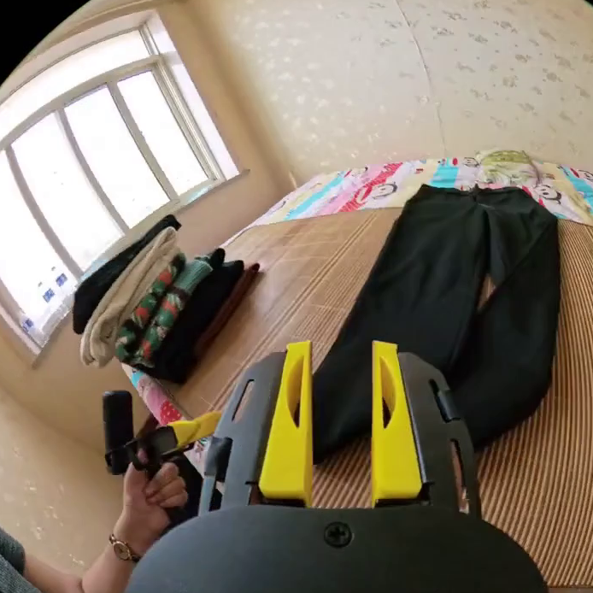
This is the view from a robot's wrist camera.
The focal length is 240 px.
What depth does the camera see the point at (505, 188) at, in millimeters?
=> 653mm
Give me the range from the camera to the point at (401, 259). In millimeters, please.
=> 533mm
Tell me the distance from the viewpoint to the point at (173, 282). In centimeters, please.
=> 62.8cm
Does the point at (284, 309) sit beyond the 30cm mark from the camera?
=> Yes
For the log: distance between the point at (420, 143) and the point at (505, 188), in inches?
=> 31.0in
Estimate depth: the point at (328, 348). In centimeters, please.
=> 42.3cm
